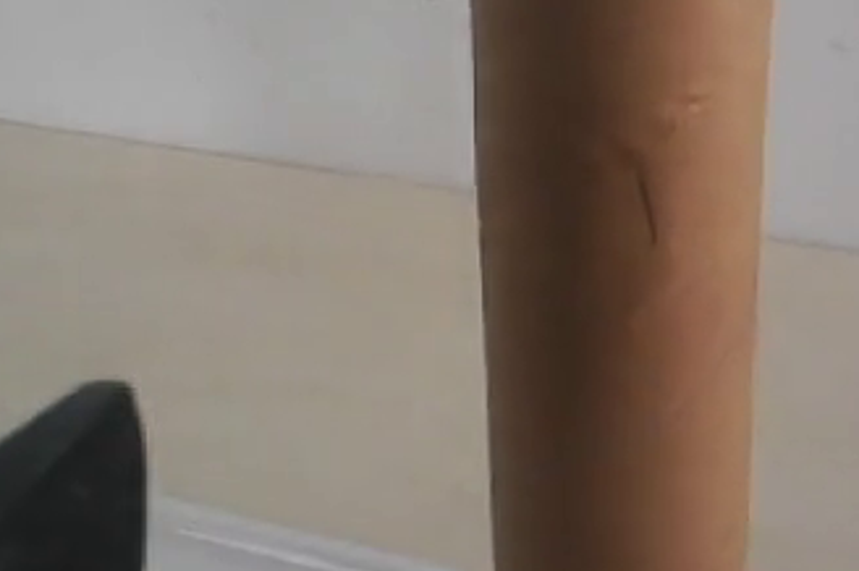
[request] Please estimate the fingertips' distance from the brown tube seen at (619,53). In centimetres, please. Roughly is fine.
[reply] 8 centimetres
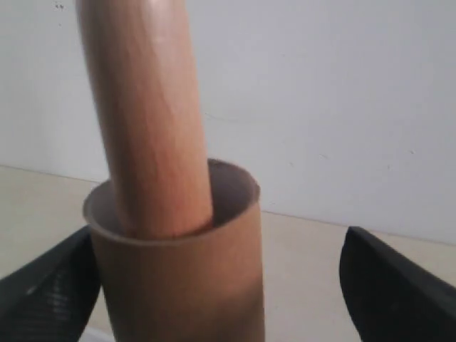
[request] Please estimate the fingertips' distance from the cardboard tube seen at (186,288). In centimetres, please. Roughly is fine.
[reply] 4 centimetres
